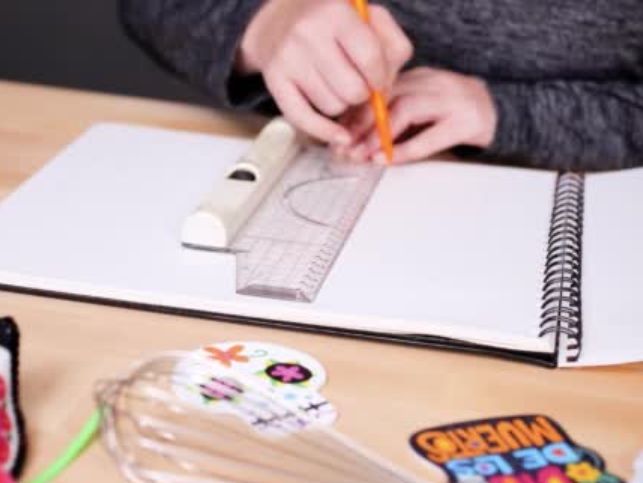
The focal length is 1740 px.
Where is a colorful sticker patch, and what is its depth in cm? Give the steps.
Pixel: (269, 375)
Opposite edges: (181, 369), (331, 404)
Span in the image = √((331 − 181)² + (404 − 369)²) = 154 px
Real span ≈ 8.4 cm
Depth = focal length × real span / span in the image = 1740 × 8.4 / 154 = 94.9 cm
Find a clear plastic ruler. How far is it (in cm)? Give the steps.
Pixel: (283, 214)
Opposite edges: (233, 253), (349, 163)
Span in the image = √((349 − 233)² + (253 − 163)²) = 147 px
Real span ≈ 9.3 cm
Depth = focal length × real span / span in the image = 1740 × 9.3 / 147 = 110.1 cm
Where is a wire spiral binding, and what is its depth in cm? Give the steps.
Pixel: (564, 268)
Opposite edges: (567, 360), (568, 172)
Span in the image = √((568 − 567)² + (360 − 172)²) = 188 px
Real span ≈ 11.1 cm
Depth = focal length × real span / span in the image = 1740 × 11.1 / 188 = 102.7 cm
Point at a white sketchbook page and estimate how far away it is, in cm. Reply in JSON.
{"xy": [373, 279], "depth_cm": 103.2}
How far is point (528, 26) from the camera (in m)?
1.389
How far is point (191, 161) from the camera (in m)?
1.204
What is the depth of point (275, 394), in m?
0.931
